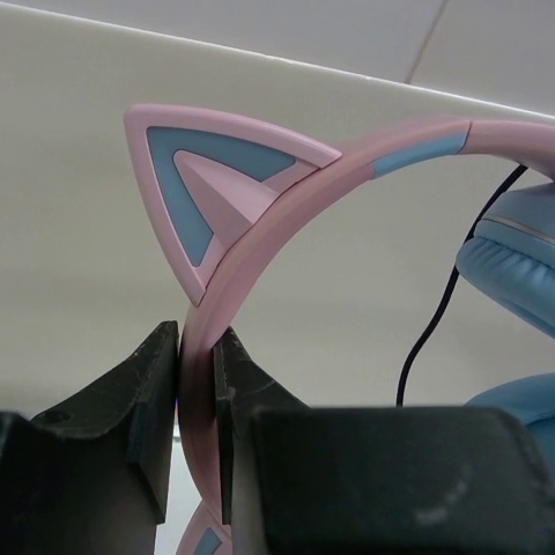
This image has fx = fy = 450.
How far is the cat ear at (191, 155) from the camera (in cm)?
10.6
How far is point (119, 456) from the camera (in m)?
0.058
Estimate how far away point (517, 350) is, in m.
0.628
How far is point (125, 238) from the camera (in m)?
0.466
